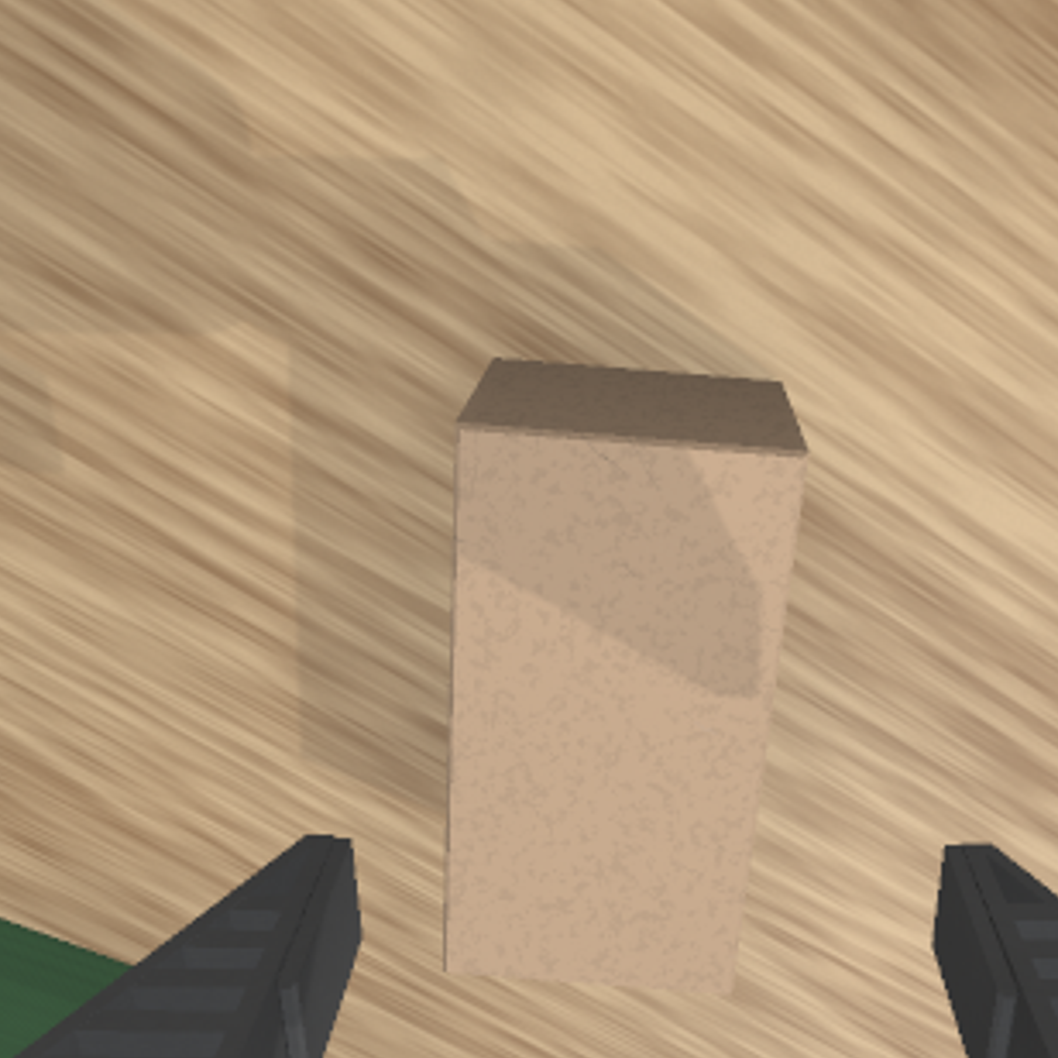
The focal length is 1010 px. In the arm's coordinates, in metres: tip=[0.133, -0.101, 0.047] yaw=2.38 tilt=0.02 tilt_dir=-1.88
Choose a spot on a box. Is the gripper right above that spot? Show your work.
Box: pixel (613, 668)
Going straight down, the gripper lands at: (649, 743)
Gap right in the image ≈ -0.005 m
Gap up in the image ≈ 0.013 m
Image right, in the arm's axes = (cos(yaw), sin(yaw)) = (cos(2.38), sin(2.38)) = (-0.724, 0.690)
Image up, in the arm's axes = (-sin(yaw), cos(yaw)) = (-0.690, -0.724)
Move = gap right × image right + gap up × image up = -0.005 × (-0.724, 0.690) + 0.013 × (-0.690, -0.724) = (-0.005, -0.013) m
Goal = tip + move = (0.133, -0.101) + (-0.005, -0.013) = (0.128, -0.114) m
Distance to move = √((-0.005)² + (-0.013)²) = 0.014 m
Lined up (within 0.02 m)? 0.014 < 0.02, so yes
